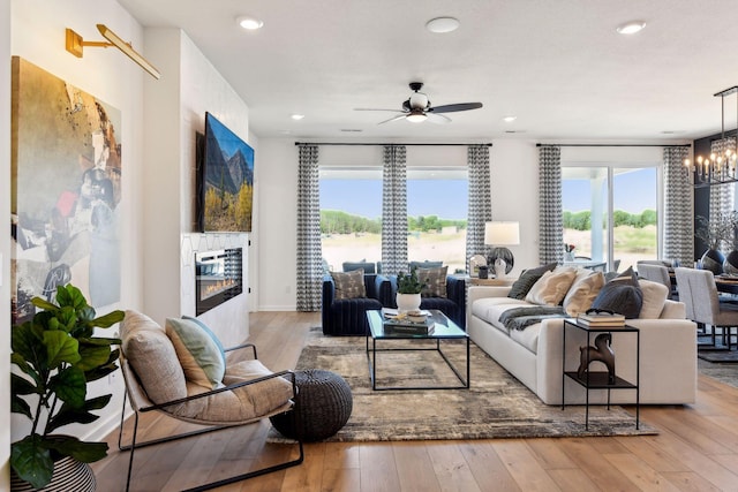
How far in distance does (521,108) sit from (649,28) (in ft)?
8.03

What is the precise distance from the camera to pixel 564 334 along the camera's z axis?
331cm

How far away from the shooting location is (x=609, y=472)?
2498 mm

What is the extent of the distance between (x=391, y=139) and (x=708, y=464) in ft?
20.0

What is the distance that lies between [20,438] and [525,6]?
12.2 feet

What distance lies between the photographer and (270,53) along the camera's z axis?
4.18 metres

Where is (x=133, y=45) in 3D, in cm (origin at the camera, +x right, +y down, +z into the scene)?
(-165, -140, 346)

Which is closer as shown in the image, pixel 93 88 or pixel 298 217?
pixel 93 88

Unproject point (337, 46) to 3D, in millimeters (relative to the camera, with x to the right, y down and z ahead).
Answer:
(-256, -1610, 4000)

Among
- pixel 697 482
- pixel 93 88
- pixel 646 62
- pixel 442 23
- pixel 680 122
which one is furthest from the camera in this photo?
pixel 680 122

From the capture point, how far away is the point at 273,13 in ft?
11.2

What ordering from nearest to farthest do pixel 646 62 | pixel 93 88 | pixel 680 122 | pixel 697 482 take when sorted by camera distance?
pixel 697 482 < pixel 93 88 < pixel 646 62 < pixel 680 122

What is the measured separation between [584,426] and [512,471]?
31.7 inches

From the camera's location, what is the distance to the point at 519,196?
791 cm

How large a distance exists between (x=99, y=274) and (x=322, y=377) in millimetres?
1446

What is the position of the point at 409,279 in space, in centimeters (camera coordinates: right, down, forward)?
(38, 31, 464)

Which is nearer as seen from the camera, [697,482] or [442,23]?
[697,482]

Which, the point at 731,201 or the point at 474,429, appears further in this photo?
the point at 731,201

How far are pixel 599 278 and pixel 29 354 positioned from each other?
406 cm

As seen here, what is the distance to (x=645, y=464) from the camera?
2.58 meters

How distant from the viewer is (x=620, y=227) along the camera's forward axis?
8.05m

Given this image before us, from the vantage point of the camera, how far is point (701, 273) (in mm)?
4797

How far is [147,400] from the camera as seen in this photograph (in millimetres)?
2305
